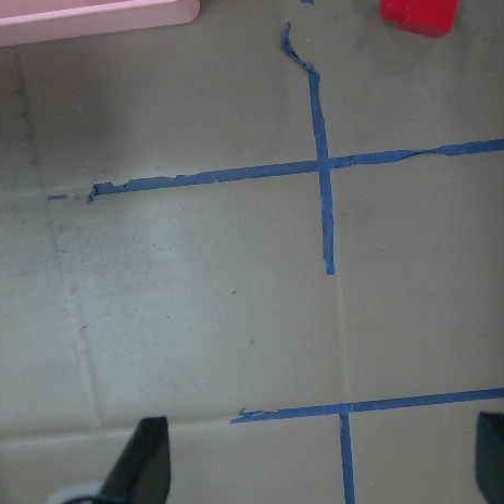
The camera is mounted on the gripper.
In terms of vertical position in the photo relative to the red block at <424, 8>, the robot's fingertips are further down.
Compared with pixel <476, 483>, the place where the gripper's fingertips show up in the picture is higher.
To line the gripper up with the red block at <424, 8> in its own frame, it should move 9.8 cm to the right and 21.5 cm up.
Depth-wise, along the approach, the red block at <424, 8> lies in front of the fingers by 25.9 cm.
